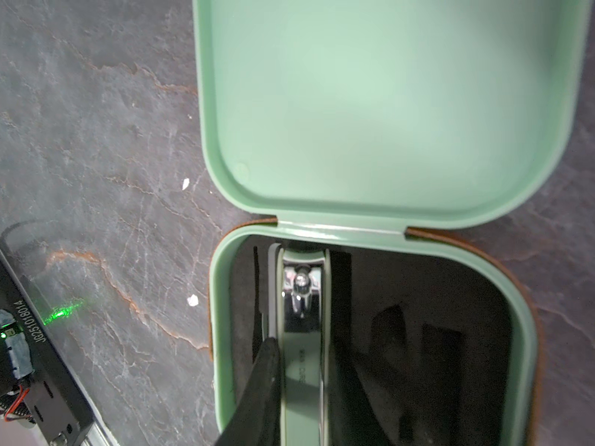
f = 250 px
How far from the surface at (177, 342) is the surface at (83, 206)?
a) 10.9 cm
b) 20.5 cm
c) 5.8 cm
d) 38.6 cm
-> a) 10.9 cm
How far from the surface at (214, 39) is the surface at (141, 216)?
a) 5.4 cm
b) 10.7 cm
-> b) 10.7 cm
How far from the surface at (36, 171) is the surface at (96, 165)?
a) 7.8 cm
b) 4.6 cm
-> a) 7.8 cm
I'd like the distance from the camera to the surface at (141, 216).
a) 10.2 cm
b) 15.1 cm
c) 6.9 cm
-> b) 15.1 cm
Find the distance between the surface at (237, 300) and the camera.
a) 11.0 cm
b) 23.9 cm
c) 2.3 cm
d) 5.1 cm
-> a) 11.0 cm
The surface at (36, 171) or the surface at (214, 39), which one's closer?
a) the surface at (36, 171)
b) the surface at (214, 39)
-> b) the surface at (214, 39)
